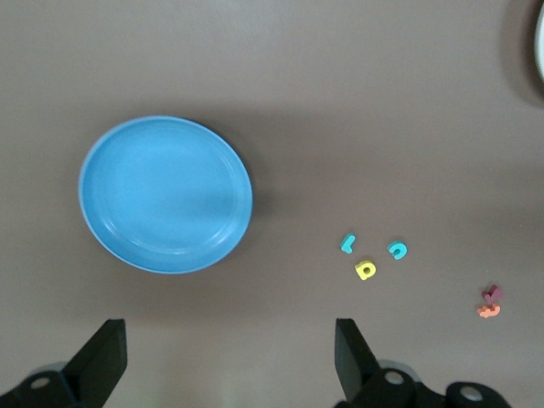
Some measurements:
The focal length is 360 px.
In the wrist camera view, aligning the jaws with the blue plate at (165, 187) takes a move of 3.9 inches to the left and 1.7 inches up.
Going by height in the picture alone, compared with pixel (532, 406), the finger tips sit higher.
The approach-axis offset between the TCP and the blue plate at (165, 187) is 10.7 inches.
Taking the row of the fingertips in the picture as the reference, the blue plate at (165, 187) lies above it.
